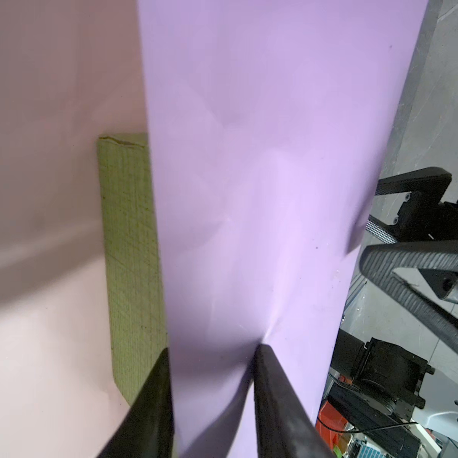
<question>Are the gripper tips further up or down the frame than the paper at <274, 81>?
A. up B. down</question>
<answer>B</answer>
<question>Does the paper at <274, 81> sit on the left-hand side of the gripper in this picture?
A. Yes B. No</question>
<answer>B</answer>
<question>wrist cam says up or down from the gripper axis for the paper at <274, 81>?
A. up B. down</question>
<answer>A</answer>
